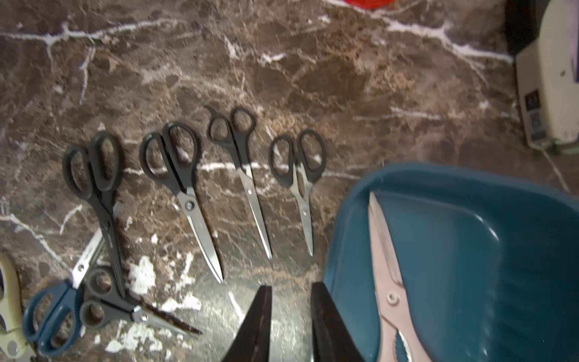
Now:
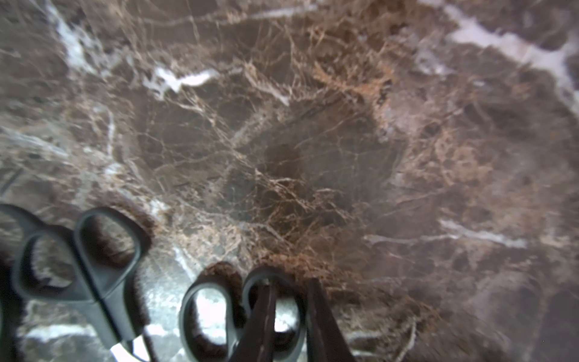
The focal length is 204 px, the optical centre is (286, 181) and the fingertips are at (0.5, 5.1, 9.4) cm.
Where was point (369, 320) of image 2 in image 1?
[358, 159]
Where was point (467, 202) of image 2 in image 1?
[404, 98]
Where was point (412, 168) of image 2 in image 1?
[374, 84]
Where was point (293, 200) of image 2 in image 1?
[318, 102]
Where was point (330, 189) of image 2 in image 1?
[335, 96]
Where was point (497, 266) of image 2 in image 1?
[425, 129]
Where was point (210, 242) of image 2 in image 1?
[281, 123]
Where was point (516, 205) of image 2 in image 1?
[431, 98]
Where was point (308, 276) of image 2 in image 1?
[326, 137]
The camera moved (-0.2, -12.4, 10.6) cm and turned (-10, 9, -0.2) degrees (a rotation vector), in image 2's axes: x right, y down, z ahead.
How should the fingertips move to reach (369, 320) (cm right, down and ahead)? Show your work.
Same point in image 1: (358, 159)
Lens distortion: small
Without the rotation = (358, 159) rotated by (10, -9, 0.2) degrees = (325, 124)
Disparity in y = 124 − 320 = -196 px
Pixels from centre = 124 − 181 = -57 px
Depth = (focal length × move down − pixels from centre × move ahead) / disparity = (204 × (-12.4) − (-57) × 10.6) / (-196) = (-2529.6 − (-604.2)) / (-196) = -1925.4 / (-196) = 9.8 cm
Right of the camera ≈ 4.0 cm
Down from the camera ≈ 6.3 cm
Offset = (right, down, depth) − fingertips = (4.0, 6.3, 9.8) − (0.5, 5.1, 9.4) = (3.5, 1.2, 0.4) cm
If I closed now, would that point be between the fingertips? maybe
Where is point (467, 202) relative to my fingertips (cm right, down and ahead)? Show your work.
Same point in image 1: (404, 98)
Lens distortion: small, but non-square pixels can throw off triangulation
Estimated depth ≈ 10.0 cm
Right of the camera = (x − centre x) × depth / focal length = (467 − 286) × 10.0 / 204 = 8.9 cm
Down from the camera = (y − centre y) × depth / focal length = (202 − 181) × 10.0 / 204 = 1.0 cm
Offset = (right, down, depth) − fingertips = (8.9, 1.0, 10.0) − (0.5, 5.1, 9.4) = (8.4, -4.1, 0.6) cm
If I closed now, would that point be between the fingertips? no
